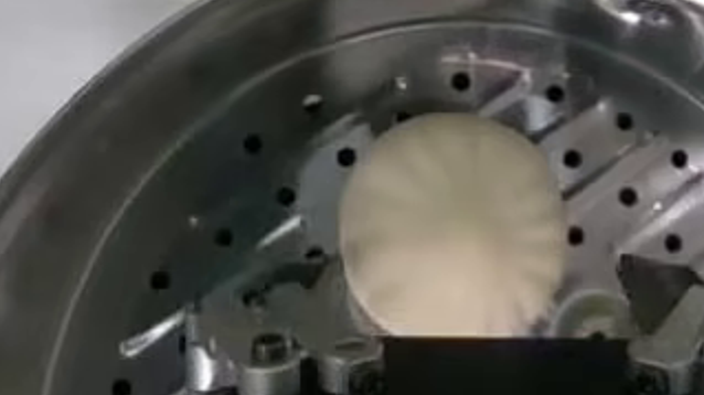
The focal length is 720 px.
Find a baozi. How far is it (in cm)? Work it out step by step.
Location: (446, 226)
Edge pixels: (338, 225), (566, 225)
Apparent size = 566 - 338 = 228 px
True size ≈ 7.0 cm
Distance from the camera = focal length × true size / apparent size = 720 × 7.0 / 228 = 22.1 cm
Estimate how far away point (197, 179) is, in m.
0.251
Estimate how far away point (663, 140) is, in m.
0.266
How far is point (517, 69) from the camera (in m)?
0.270
